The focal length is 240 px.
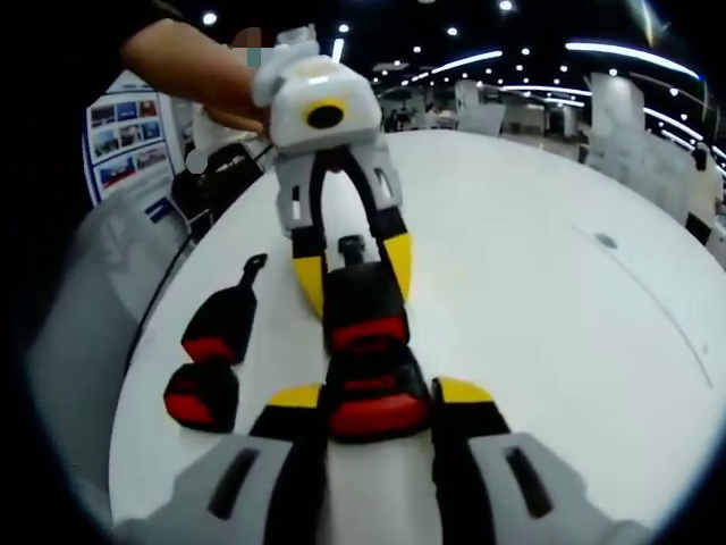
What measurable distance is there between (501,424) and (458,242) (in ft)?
0.657

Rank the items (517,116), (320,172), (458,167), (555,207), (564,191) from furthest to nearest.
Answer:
(517,116) > (458,167) > (564,191) > (555,207) > (320,172)

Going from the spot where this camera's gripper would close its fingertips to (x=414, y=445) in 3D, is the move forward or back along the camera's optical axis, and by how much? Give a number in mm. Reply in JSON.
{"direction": "back", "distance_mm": 28}

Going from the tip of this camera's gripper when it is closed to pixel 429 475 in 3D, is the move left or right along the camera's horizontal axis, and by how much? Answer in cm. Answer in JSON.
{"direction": "right", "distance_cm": 2.4}

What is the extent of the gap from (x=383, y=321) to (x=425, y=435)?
0.067 m

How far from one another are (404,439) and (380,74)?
275.73 inches

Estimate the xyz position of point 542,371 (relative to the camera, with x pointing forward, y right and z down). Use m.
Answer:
(0.112, 0.106, 0.058)

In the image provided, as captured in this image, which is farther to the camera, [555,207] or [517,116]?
[517,116]

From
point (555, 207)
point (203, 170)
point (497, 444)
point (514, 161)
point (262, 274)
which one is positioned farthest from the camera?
point (203, 170)

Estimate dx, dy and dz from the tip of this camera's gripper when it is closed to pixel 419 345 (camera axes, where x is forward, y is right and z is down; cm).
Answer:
(2.2, 2.7, -1.8)

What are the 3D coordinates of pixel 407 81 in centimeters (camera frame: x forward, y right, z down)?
(458.4, 93.2, -509.2)

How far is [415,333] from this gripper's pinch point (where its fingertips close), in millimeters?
47

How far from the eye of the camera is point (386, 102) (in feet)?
16.442

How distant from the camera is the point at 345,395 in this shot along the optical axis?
9.6 centimetres

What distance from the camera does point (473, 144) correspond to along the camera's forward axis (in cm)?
77.3

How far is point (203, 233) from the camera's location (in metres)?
1.538

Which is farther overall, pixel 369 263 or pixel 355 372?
pixel 369 263

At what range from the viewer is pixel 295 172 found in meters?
0.155

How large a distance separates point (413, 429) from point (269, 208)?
1.513 feet

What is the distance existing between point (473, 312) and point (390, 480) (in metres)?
0.124

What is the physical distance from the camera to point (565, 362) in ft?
0.362

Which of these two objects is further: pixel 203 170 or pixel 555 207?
pixel 203 170

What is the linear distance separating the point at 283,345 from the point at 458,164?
1.849 feet

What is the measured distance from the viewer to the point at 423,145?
0.808 m

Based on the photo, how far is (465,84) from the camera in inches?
164.21

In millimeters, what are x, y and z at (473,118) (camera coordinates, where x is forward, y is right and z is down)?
(1188, 657, -1027)

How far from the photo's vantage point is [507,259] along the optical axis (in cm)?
20.2
